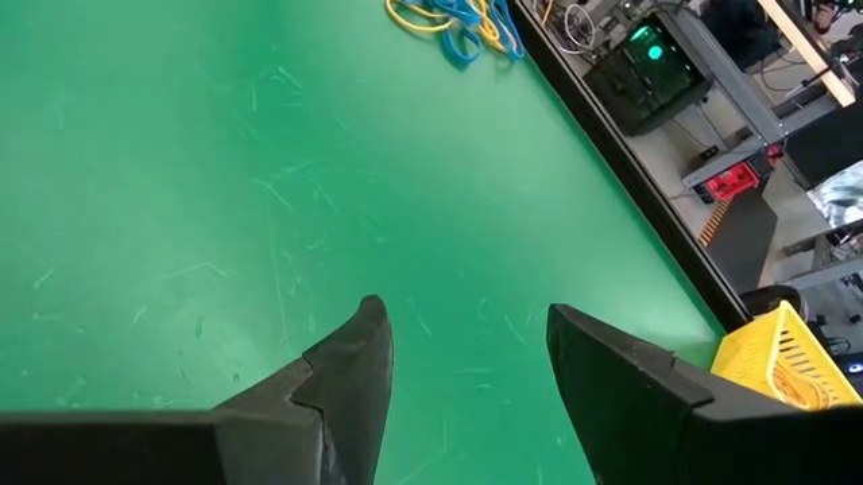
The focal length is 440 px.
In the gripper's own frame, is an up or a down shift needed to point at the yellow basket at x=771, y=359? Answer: Down.
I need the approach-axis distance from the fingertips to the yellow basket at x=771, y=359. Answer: 146 mm.
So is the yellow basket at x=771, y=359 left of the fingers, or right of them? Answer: Right.
